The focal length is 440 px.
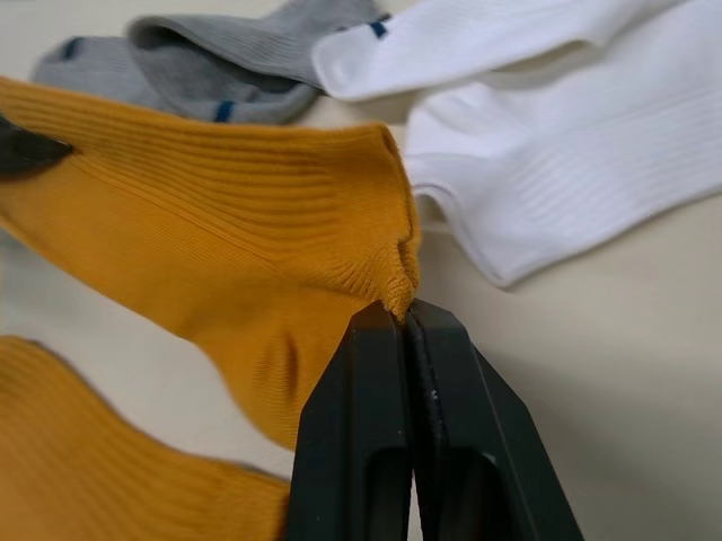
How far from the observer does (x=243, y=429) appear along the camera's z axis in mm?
140

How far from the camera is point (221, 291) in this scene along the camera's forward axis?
143 millimetres

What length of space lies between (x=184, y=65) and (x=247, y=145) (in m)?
0.136

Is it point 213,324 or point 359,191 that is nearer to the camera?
point 359,191

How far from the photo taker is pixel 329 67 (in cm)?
20.8

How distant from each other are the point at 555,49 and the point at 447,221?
8.6cm

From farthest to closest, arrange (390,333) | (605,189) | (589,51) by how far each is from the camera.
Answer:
(589,51) > (605,189) > (390,333)

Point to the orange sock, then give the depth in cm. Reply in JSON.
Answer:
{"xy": [226, 213], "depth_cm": 14.2}

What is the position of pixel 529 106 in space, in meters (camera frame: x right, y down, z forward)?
(0.062, -0.060, 0.163)

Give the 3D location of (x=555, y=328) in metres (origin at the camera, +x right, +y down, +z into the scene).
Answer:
(0.056, 0.017, 0.127)

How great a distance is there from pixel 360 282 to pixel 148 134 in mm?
84

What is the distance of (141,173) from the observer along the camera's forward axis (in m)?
0.157

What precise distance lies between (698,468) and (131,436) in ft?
0.549

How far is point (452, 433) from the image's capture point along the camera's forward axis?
0.195ft

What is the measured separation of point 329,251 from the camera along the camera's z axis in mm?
126

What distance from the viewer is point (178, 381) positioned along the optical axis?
6.23 inches

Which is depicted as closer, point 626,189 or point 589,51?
point 626,189

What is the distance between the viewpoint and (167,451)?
14.6 cm
